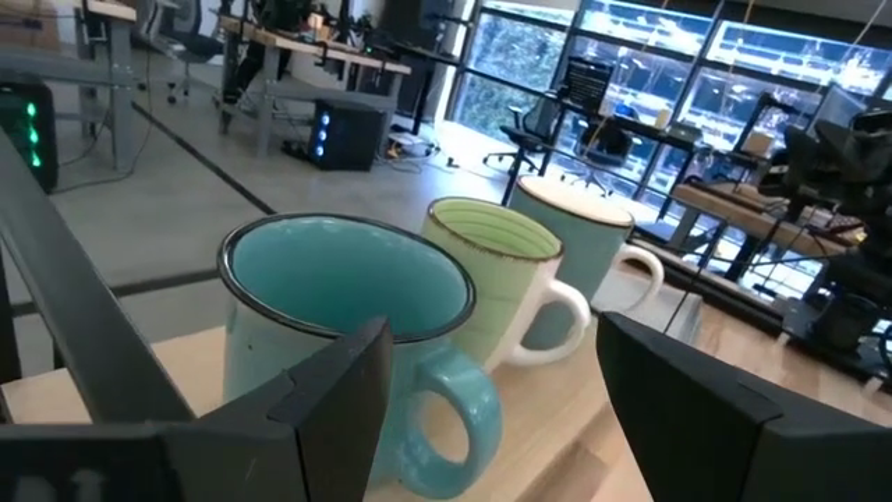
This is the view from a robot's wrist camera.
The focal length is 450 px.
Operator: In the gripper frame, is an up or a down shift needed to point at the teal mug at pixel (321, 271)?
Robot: down
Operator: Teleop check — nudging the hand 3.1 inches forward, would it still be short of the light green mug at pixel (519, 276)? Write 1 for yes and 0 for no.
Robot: 1
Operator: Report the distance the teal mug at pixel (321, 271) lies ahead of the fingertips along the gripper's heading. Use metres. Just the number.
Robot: 0.118
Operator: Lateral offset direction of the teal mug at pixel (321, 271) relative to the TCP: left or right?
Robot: left
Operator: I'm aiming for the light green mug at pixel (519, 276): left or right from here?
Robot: right
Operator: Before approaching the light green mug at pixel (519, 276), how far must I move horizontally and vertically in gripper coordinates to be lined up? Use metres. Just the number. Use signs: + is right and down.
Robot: [0.028, 0.042]
